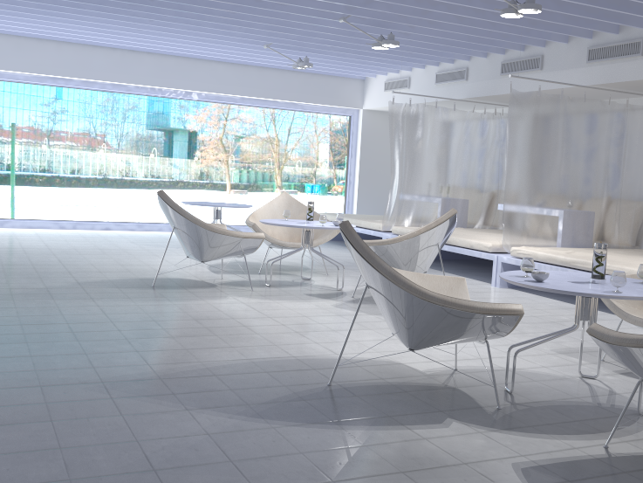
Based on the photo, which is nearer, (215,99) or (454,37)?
(454,37)

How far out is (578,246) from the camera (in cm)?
760

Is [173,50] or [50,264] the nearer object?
[50,264]

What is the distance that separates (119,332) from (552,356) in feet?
8.10

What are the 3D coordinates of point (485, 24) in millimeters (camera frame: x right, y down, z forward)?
(1587, -2094, 7391)

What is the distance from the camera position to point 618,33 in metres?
7.18

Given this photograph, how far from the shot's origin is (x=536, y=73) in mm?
8269

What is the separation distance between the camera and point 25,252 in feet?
25.6

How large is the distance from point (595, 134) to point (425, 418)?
17.3 ft

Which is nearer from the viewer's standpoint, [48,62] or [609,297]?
[609,297]

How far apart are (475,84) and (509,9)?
3.64 metres

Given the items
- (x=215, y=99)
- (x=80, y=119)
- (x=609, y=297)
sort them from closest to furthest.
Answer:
(x=609, y=297), (x=215, y=99), (x=80, y=119)

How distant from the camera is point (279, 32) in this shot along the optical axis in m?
8.42

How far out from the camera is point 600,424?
3168 mm

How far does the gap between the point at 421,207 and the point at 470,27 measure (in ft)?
7.93

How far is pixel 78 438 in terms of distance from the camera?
2.73 m

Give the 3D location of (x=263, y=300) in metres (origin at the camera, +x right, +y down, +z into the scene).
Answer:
(-0.43, 0.43, 5.79)

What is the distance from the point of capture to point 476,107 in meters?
10.6

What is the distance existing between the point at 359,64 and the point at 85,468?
28.1 feet

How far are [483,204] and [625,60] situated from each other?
9.98 feet

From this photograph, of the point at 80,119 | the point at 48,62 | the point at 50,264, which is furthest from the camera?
the point at 80,119

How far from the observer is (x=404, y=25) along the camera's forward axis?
25.6 ft

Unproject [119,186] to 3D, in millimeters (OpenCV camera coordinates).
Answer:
(-3178, -871, 12398)
